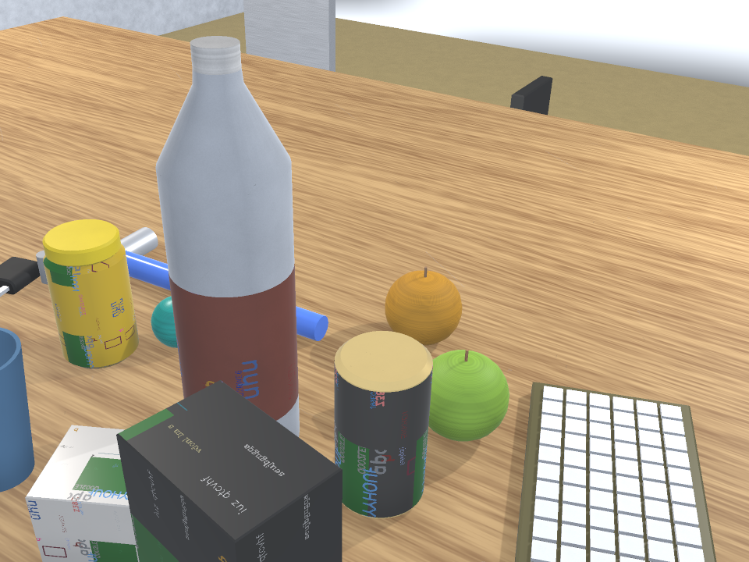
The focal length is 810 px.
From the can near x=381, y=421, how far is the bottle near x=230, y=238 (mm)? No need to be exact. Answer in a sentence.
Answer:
I'd say 153 mm.
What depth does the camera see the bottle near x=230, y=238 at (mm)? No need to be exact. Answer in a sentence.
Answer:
Its depth is about 513 mm.
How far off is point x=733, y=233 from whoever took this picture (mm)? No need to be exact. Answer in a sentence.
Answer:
I'd say 978 mm.
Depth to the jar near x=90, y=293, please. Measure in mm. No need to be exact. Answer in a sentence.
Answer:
I'd estimate 674 mm.
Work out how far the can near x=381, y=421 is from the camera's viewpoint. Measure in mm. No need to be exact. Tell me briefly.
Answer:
Roughly 525 mm.
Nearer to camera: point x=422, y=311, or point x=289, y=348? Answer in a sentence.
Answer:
Point x=289, y=348 is closer to the camera.
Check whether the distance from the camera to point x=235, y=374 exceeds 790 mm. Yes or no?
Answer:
no
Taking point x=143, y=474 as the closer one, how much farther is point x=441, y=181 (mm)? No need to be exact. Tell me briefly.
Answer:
Roughly 699 mm farther from the camera.
